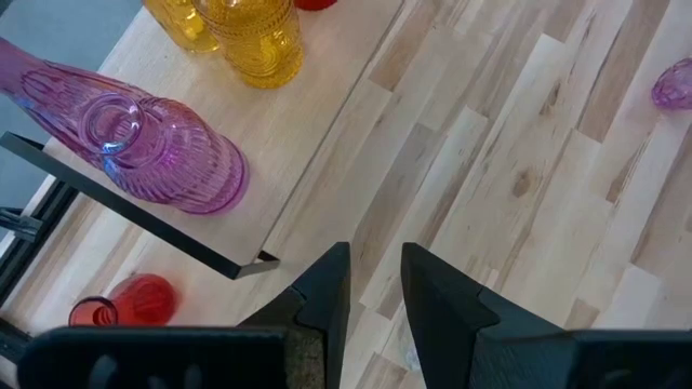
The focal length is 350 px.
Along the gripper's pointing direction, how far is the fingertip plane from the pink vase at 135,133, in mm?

71

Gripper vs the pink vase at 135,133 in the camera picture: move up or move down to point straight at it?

up

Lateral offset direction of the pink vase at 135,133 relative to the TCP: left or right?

left

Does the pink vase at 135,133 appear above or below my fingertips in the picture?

above

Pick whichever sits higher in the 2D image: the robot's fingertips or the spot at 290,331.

the robot's fingertips

